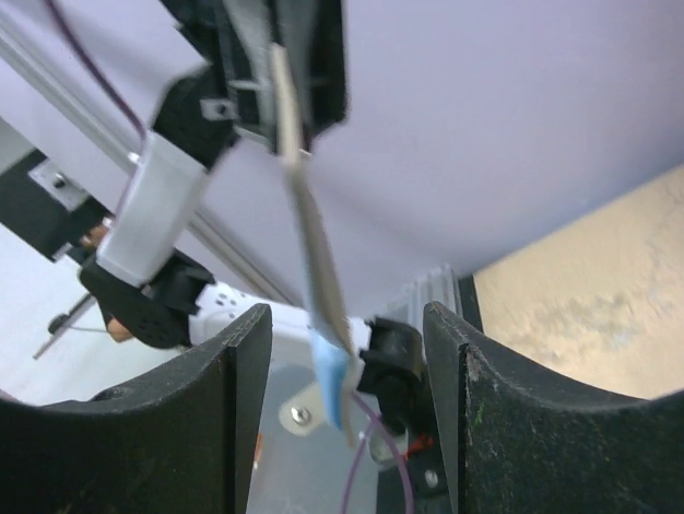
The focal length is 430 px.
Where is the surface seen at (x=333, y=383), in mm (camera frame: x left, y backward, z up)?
(3, -161, -48)

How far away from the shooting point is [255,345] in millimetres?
123

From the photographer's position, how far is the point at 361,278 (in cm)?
80.4

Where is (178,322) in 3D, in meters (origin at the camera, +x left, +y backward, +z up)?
(0.173, -0.455, -0.069)

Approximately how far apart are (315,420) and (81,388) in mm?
2830

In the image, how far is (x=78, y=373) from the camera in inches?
98.59

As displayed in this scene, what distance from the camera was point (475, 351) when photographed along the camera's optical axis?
95 mm

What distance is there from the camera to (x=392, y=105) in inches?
24.39

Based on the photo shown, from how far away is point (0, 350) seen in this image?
2.29 meters

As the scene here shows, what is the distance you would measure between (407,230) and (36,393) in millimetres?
2517

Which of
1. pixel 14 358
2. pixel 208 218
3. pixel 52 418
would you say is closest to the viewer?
pixel 52 418

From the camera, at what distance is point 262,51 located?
0.18 m

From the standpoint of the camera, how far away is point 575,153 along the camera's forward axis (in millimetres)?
614

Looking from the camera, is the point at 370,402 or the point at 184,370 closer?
the point at 184,370

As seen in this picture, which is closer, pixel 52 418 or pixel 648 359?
pixel 52 418

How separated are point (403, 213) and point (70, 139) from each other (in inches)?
27.84

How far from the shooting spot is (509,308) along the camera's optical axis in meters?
0.60

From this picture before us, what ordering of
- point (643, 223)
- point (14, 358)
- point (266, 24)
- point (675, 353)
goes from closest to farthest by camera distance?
point (266, 24), point (675, 353), point (643, 223), point (14, 358)

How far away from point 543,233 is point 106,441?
73.5 centimetres

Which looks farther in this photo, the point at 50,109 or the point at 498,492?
the point at 50,109

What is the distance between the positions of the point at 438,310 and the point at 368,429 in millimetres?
517

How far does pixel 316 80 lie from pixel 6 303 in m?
2.86

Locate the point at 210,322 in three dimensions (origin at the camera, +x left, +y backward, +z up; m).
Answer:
(0.142, -0.464, -0.070)
